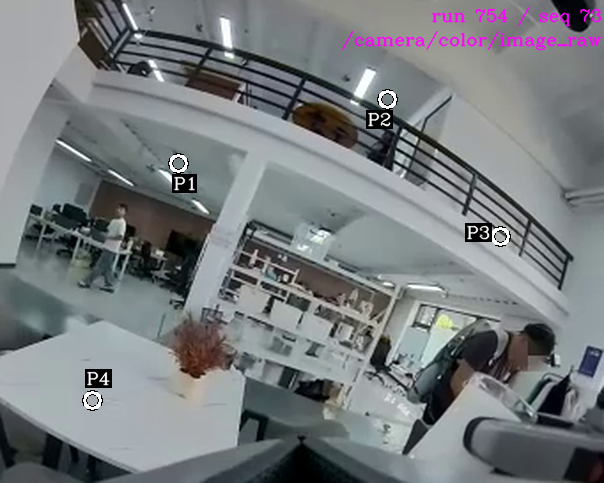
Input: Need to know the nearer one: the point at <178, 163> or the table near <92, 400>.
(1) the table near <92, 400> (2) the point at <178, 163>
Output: (1)
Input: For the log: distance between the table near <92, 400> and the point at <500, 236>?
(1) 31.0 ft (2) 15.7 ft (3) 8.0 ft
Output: (2)
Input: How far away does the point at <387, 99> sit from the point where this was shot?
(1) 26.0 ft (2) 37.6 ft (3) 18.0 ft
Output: (3)
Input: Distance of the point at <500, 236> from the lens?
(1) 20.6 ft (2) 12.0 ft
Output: (2)
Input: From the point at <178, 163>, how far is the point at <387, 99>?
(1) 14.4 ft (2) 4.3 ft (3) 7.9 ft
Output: (1)
